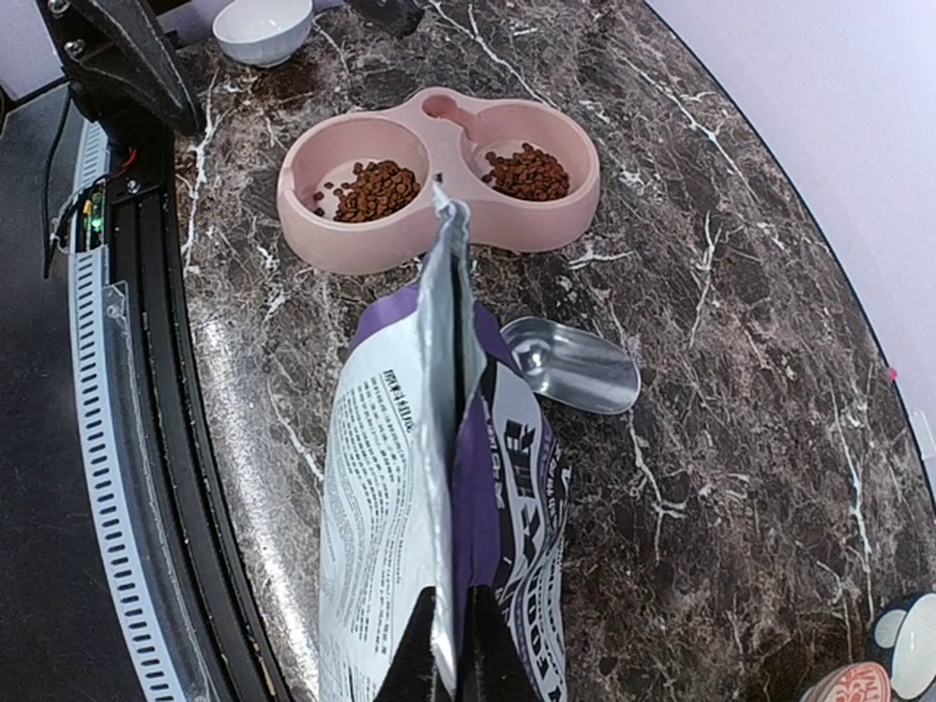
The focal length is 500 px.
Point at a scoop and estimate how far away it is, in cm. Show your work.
Location: (571, 366)
Opposite edges: (557, 400), (580, 330)
Size in the image = sqrt((580 - 557)^2 + (400 - 330)^2) = 74 px
Physical size ≈ 5.5 cm
Depth = focal length * physical size / size in the image = 500 * 5.5 / 74 = 37.2 cm
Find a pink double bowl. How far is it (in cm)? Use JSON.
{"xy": [443, 130], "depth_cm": 42.4}
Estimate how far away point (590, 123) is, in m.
0.512
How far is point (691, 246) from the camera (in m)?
0.468
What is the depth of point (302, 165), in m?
0.418
